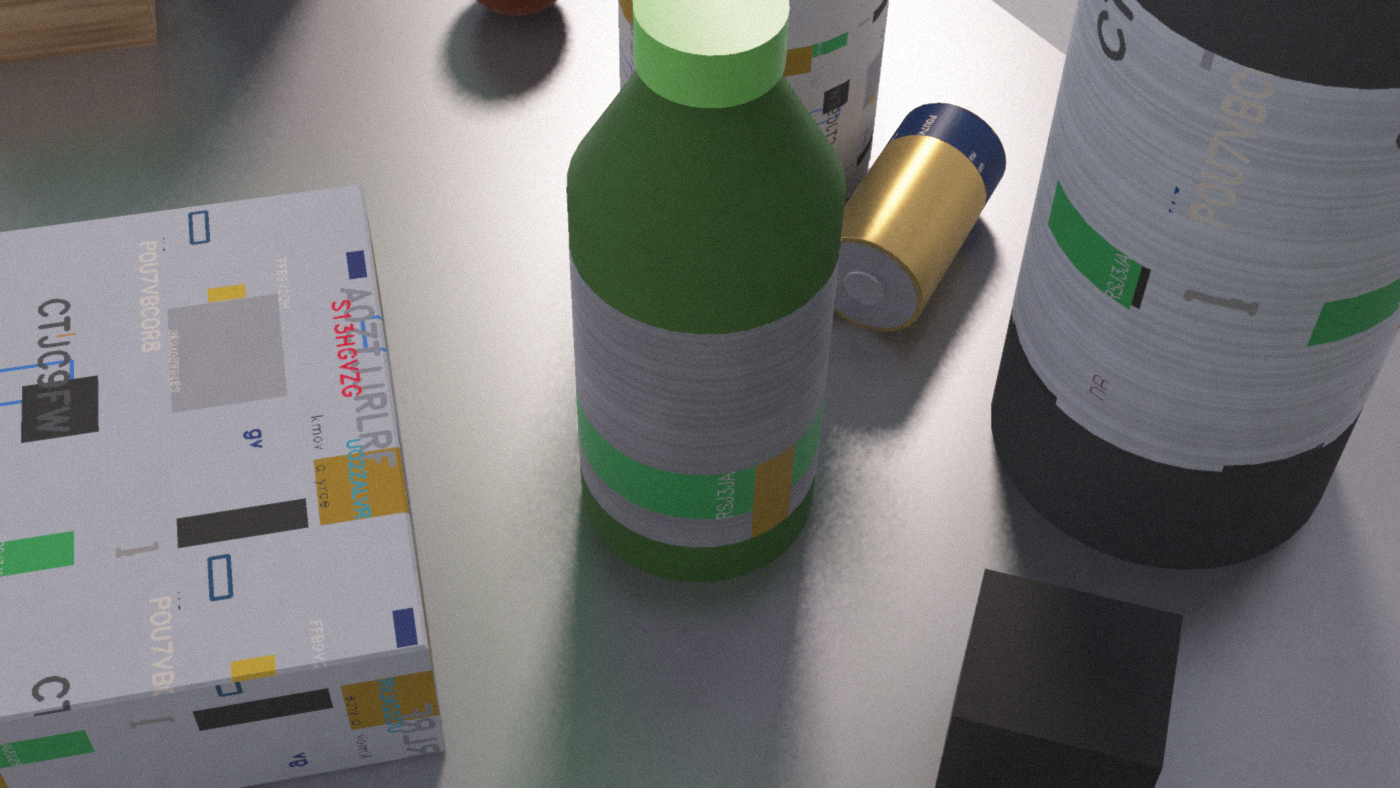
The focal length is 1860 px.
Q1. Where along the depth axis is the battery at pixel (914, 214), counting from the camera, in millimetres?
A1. 492 mm

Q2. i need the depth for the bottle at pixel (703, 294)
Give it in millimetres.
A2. 375 mm

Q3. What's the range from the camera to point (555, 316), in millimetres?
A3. 510 mm

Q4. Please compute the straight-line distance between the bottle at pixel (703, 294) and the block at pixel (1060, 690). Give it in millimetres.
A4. 111 mm

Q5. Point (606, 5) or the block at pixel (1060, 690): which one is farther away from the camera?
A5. Point (606, 5)

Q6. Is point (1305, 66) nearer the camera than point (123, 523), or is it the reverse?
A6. Point (1305, 66)

